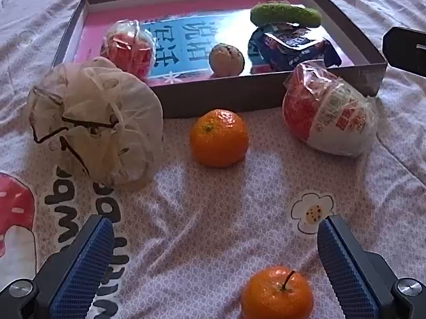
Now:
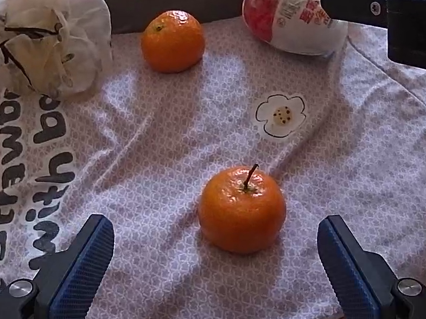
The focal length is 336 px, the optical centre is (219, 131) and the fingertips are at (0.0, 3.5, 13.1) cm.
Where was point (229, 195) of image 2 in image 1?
[270, 294]
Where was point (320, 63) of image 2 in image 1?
[349, 162]
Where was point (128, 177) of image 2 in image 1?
[178, 264]
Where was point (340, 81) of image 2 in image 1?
[366, 178]
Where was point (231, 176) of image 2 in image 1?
[271, 277]
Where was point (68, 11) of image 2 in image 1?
[121, 103]
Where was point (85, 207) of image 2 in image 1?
[140, 290]
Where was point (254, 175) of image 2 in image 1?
[291, 278]
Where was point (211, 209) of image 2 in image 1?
[254, 304]
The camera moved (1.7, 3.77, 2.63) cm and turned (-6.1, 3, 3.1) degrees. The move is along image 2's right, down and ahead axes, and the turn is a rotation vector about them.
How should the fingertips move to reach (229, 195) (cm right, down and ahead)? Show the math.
In image 1: (270, 294)
Lens distortion: too large to triangulate
Estimated depth ~ 13.7 cm
Right of the camera = (x - centre x) * depth / focal length = (229 - 219) * 13.7 / 336 = 0.4 cm
Down from the camera = (y - centre y) * depth / focal length = (195 - 131) * 13.7 / 336 = 2.6 cm
From the fingertips = (right, down, depth) - fingertips = (0.4, 2.6, 13.7) - (0.0, 3.5, 13.1) = (0.4, -0.9, 0.6) cm
Between the fingers? maybe
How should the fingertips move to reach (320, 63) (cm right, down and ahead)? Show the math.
In image 1: (349, 162)
Lens distortion: too large to triangulate
Estimated depth ~ 21.6 cm
Right of the camera ~ 6.8 cm
Down from the camera ~ -4.6 cm
From the fingertips = (right, down, depth) - fingertips = (6.8, -4.6, 21.6) - (0.0, 3.5, 13.1) = (6.8, -8.1, 8.5) cm
Between the fingers? no
